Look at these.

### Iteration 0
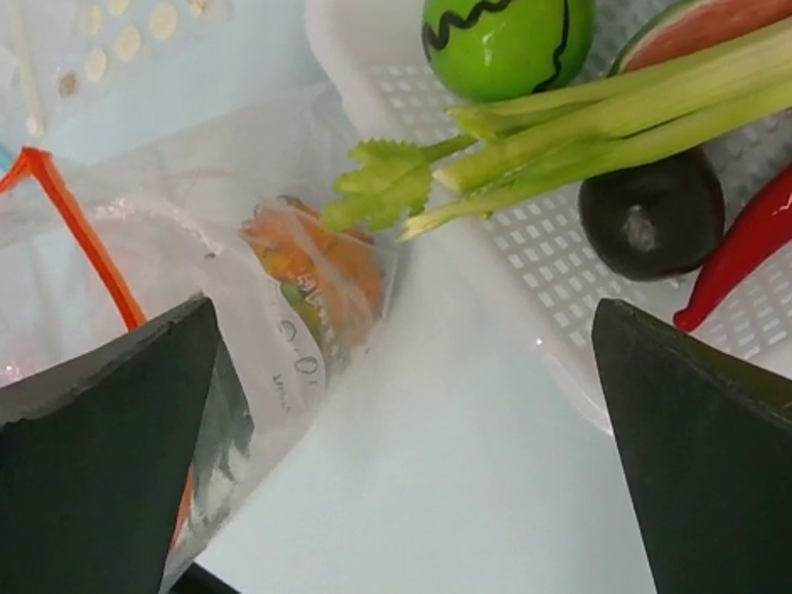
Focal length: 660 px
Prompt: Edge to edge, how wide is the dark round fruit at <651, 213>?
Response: Around 6.0 cm.


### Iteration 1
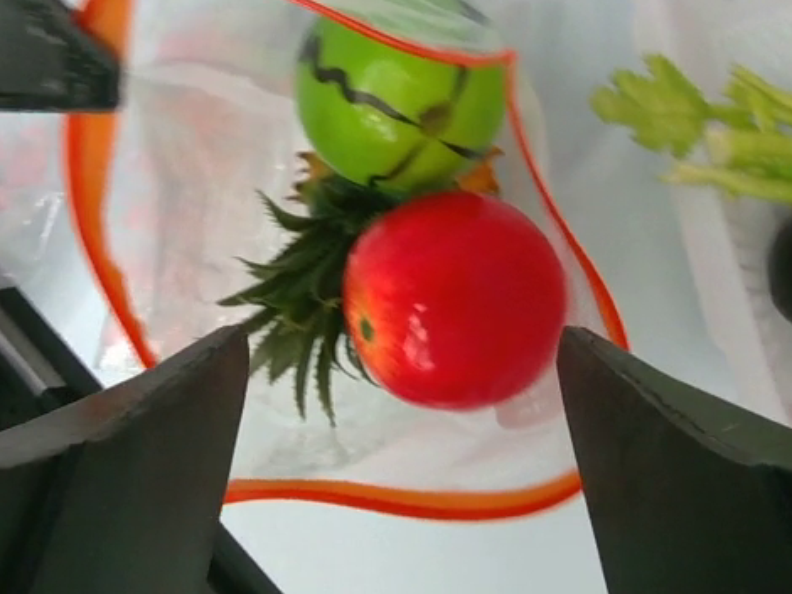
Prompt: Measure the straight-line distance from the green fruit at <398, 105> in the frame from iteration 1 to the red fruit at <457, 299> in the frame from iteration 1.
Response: Around 7.0 cm.

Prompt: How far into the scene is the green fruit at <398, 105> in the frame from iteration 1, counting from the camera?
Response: Around 22.7 cm.

